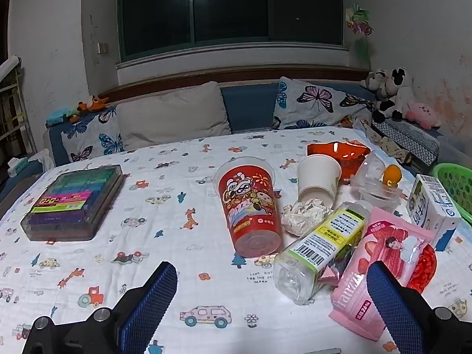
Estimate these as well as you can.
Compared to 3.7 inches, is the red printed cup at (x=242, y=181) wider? No.
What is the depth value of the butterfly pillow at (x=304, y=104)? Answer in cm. 126.8
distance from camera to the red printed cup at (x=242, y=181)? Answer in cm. 30.9
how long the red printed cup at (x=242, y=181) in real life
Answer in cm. 13.6
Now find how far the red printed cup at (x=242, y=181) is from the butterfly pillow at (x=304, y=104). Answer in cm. 109.8
